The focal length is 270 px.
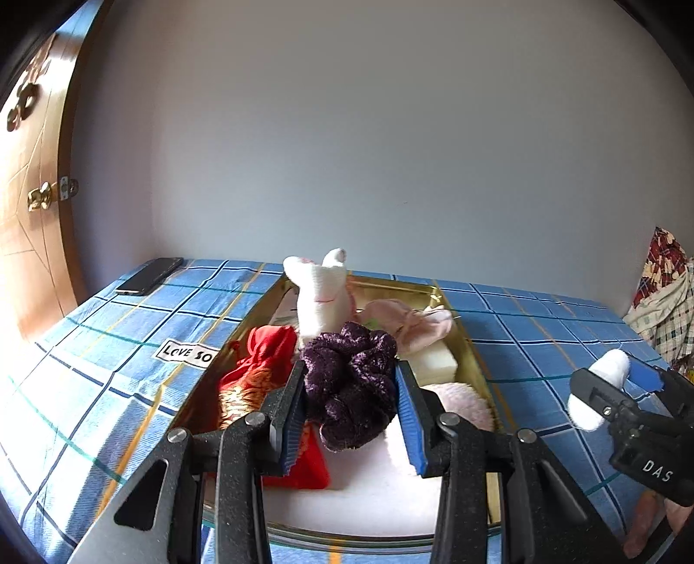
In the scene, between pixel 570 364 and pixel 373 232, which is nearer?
pixel 570 364

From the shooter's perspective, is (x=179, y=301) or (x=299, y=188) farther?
(x=299, y=188)

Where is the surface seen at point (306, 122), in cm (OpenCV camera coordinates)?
(-7.4, -31.0, 39.4)

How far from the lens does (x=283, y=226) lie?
47.8cm

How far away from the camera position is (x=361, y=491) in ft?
0.450

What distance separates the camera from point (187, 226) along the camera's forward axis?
0.470m

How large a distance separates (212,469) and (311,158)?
470 mm

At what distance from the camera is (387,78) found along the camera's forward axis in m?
0.352

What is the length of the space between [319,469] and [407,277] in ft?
1.403

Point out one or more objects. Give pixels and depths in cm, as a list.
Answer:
- purple scrunchie (349, 384): 11.1 cm

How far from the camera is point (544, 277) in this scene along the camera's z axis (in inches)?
20.20

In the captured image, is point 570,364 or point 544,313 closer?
point 570,364

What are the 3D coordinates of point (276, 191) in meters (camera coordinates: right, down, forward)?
(-0.131, -0.195, 0.448)

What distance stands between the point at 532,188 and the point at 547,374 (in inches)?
15.17

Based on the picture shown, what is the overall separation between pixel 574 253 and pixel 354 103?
1.995 feet

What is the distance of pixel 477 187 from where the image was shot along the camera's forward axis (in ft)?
1.432

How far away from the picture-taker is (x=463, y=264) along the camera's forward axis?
509 mm

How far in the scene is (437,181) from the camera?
0.438m
